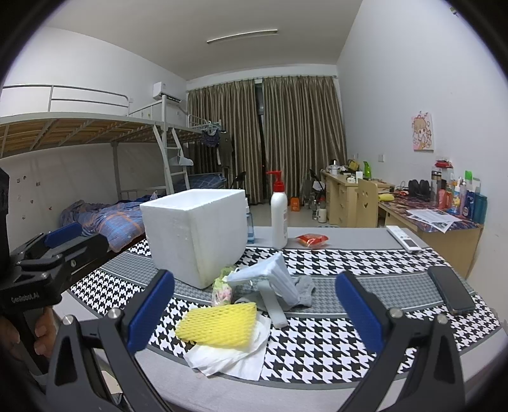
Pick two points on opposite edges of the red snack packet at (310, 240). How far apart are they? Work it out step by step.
True size ≈ 7.9 cm
Edges: (298, 240), (327, 240)
Size in the image = 327 - 298 = 29 px
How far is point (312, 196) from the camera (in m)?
3.374
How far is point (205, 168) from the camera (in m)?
4.151
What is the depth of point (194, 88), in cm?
368.7
